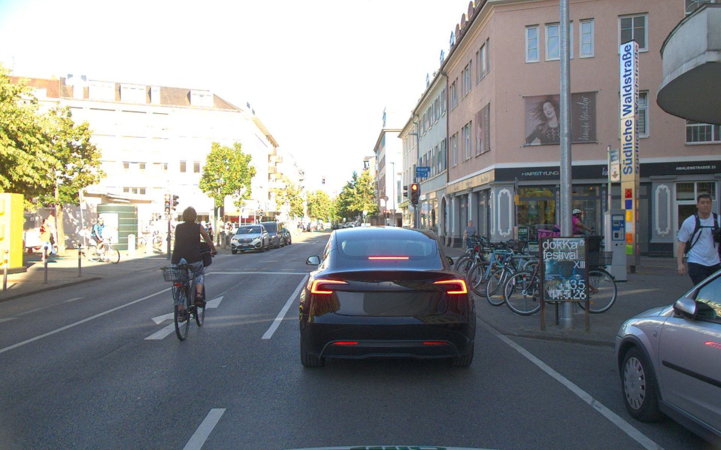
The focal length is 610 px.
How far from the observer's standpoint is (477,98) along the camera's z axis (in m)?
31.1

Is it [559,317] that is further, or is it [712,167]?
[712,167]

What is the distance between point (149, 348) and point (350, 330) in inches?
123

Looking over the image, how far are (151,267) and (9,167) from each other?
20.3 feet

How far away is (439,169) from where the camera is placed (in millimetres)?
42723

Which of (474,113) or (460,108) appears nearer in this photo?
(474,113)

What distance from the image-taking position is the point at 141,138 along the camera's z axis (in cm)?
7925

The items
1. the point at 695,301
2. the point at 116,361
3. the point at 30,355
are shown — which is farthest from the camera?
the point at 30,355

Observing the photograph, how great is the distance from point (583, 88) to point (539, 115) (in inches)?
82.6

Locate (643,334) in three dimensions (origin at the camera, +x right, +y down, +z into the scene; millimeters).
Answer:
(2199, 855, 4808)

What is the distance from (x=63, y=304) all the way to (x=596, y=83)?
22315 millimetres

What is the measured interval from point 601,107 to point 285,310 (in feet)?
66.1

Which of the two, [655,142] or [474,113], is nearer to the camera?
[655,142]

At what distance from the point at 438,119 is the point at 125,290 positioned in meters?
32.4

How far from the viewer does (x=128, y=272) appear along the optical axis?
21.4 m

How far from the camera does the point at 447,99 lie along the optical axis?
39.5 metres

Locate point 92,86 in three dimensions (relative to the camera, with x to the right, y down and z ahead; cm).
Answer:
(-3507, -1650, 7763)

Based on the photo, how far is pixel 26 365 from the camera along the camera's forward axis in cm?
675

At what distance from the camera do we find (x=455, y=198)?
37.4 m

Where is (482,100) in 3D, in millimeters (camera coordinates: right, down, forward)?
(5772, -5731, 30101)

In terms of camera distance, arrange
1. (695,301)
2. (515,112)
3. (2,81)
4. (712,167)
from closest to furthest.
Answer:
(695,301) < (2,81) < (712,167) < (515,112)

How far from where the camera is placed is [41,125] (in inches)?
862

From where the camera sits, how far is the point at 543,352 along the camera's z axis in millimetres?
7191
